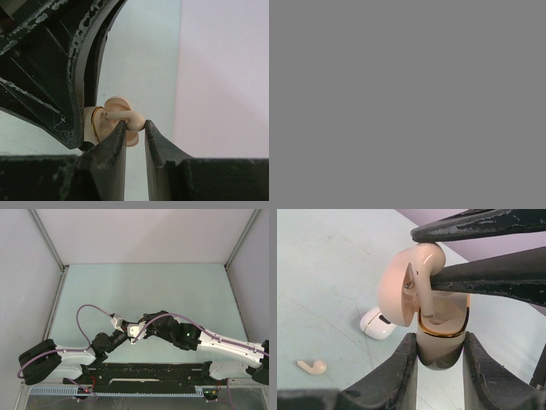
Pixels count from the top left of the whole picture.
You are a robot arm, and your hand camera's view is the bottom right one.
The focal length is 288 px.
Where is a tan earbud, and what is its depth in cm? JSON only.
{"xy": [426, 294], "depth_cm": 12.0}
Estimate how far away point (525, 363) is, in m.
0.516
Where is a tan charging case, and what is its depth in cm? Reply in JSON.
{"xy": [450, 314], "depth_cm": 12.5}
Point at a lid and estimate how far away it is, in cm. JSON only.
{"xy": [398, 287], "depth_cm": 11.5}
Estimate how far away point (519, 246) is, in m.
0.713
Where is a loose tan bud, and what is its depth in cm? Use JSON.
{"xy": [320, 367], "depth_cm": 32.0}
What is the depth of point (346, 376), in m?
0.338
